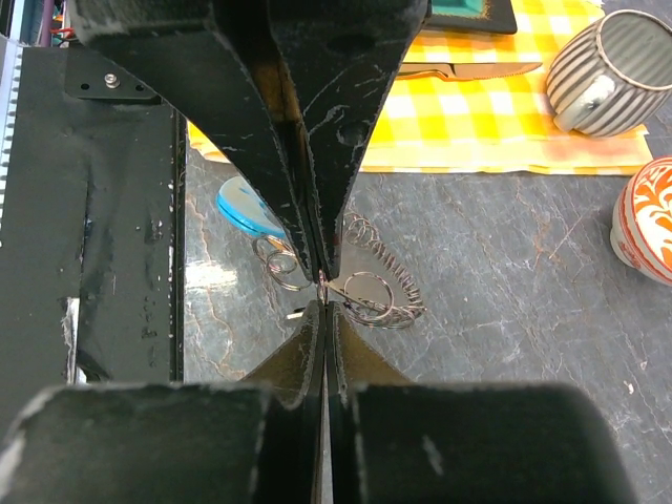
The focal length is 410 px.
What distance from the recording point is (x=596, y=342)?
0.341 metres

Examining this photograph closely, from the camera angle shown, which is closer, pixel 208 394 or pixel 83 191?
pixel 208 394

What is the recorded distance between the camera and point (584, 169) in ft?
1.280

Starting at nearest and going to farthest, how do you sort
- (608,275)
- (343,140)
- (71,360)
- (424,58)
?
(343,140) < (71,360) < (608,275) < (424,58)

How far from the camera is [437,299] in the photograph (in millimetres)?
327

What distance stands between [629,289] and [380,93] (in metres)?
0.385

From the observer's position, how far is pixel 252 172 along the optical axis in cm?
10.6

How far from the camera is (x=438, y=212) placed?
1.152 ft

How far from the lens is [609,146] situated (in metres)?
0.402

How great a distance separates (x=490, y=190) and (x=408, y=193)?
0.079 metres

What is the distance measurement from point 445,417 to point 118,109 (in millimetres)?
367

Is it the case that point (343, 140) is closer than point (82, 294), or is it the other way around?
point (343, 140)

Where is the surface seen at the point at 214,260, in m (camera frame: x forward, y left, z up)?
(0.306, 0.089, -0.006)

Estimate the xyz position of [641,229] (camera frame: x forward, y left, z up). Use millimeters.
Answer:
(310, -234, 18)

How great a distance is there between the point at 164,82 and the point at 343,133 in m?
0.039

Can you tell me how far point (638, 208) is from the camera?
0.369m

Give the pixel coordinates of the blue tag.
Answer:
(250,208)

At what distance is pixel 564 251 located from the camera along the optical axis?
0.362 metres
